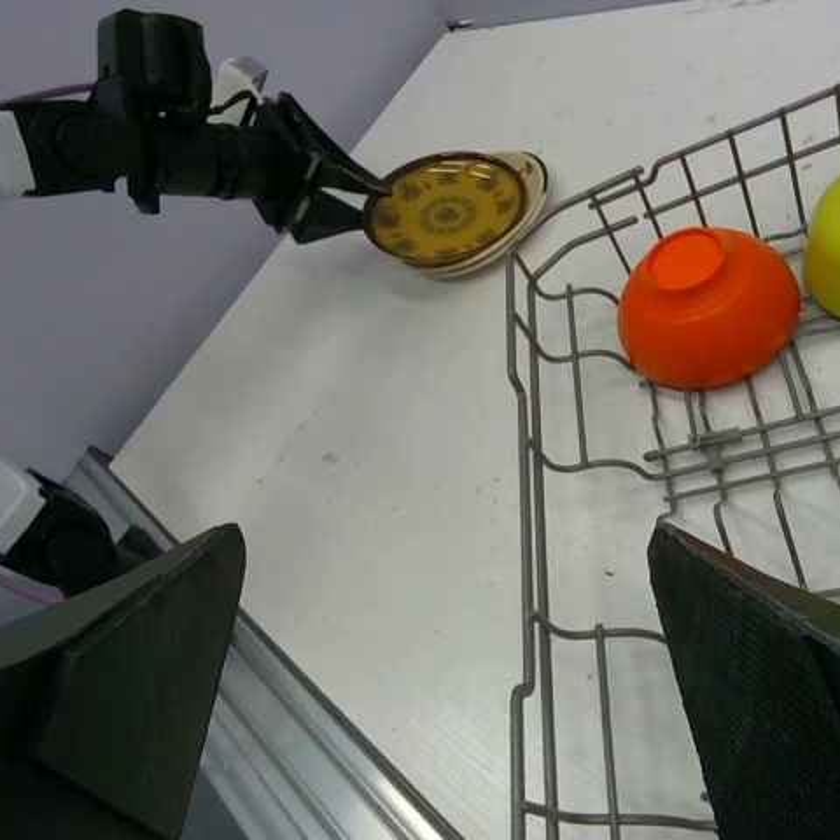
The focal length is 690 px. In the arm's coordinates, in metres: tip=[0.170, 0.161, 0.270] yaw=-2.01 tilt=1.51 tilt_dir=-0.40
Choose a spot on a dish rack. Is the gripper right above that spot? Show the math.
Dish rack: at (837, 471)
Going straight down, the gripper lands at: (723, 737)
Error right in the picture ≈ 0.087 m
Error up in the picture ≈ 0.123 m
Picture right, in the arm's axes = (cos(yaw), sin(yaw)) = (cos(-2.01), sin(-2.01)) = (-0.425, -0.905)
Picture up, in the arm's axes = (-sin(yaw), cos(yaw)) = (0.905, -0.425)
Move = error right * picture right + error up * picture up = 0.087 * (-0.425, -0.905) + 0.123 * (0.905, -0.425) = (0.074, -0.131) m
Target = tip + move = (0.170, 0.161) + (0.074, -0.131) = (0.244, 0.030) m
Distance to move = sqrt(0.074^2 + (-0.131)^2) = 0.150 m
Lined up (within 0.02 m)? 0.150 >= 0.02, so no
